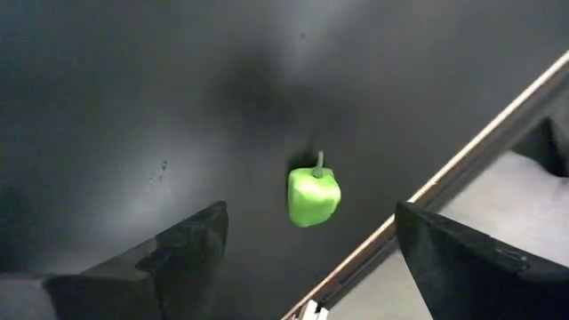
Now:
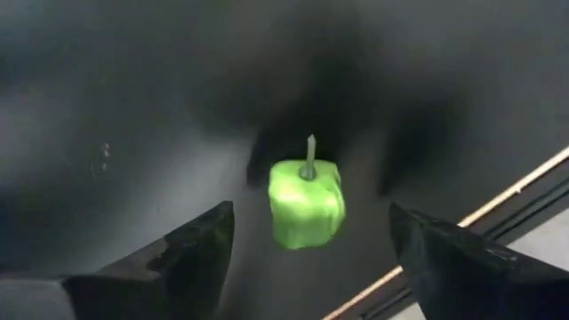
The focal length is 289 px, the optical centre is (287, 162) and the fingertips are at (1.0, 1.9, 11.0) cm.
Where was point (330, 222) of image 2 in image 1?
[331, 205]
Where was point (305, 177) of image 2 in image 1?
[316, 176]
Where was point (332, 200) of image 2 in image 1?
[334, 189]
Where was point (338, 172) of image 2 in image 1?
[335, 171]
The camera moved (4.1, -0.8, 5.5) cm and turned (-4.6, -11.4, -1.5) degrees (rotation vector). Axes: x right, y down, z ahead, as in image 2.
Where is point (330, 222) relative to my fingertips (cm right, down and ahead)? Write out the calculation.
Same point in image 1: (331, 205)
Lens distortion: small
Without the rotation = (331, 205) rotated by (4.6, 11.4, 1.5) degrees = (391, 185)
Parallax in x = 391 - 330 = 61 px
Pixels from centre = 391 - 287 = 104 px
Depth = (focal length * move right - pixels from centre * move ahead) / parallax = (289 * 4.1 - 104 * 5.5) / 61 = (1184.9 - 572) / 61 = 612.9 / 61 = 10.0 cm
Right of the camera = (x - centre x) * depth / focal length = (330 - 287) * 10.0 / 289 = 1.5 cm
Down from the camera = (y - centre y) * depth / focal length = (222 - 162) * 10.0 / 289 = 2.1 cm
Offset = (right, down, depth) - fingertips = (1.5, 2.1, 10.0) - (1.0, 1.9, 11.0) = (0.5, 0.2, -1.0) cm
Between the fingers? yes
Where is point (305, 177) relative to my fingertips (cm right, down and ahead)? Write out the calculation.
Same point in image 1: (316, 176)
Lens distortion: small
Without the rotation = (316, 176) rotated by (4.6, 11.4, 1.5) degrees = (376, 154)
Parallax in x = 376 - 305 = 71 px
Pixels from centre = 376 - 287 = 89 px
Depth = (focal length * move right - pixels from centre * move ahead) / parallax = (289 * 4.1 - 89 * 5.5) / 71 = (1184.9 - 489.5) / 71 = 695.4 / 71 = 9.8 cm
Right of the camera = (x - centre x) * depth / focal length = (305 - 287) * 9.8 / 289 = 0.6 cm
Down from the camera = (y - centre y) * depth / focal length = (177 - 162) * 9.8 / 289 = 0.5 cm
Offset = (right, down, depth) - fingertips = (0.6, 0.5, 9.8) - (1.0, 1.9, 11.0) = (-0.4, -1.4, -1.2) cm
Between the fingers? maybe
